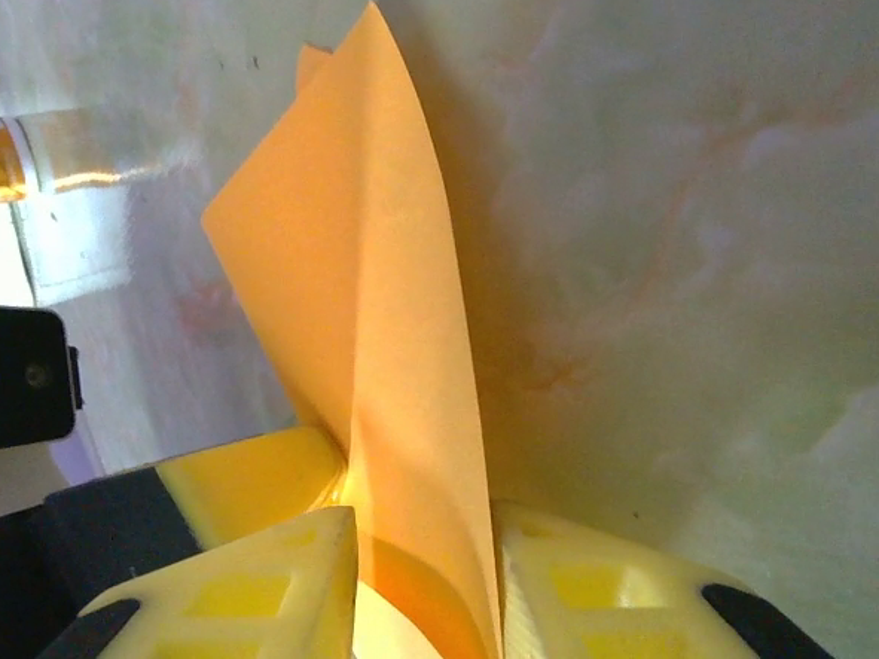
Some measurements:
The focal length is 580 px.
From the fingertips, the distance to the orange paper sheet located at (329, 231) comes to 60 mm.
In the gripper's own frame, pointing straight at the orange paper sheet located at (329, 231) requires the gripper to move up.
